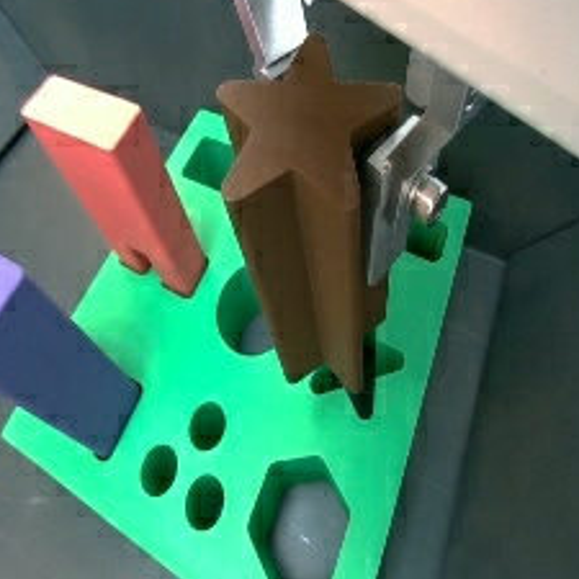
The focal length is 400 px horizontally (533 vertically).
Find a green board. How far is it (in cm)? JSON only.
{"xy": [199, 477], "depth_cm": 22.3}
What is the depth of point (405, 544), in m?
0.24
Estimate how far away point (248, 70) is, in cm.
33.0
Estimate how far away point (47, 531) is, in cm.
26.9
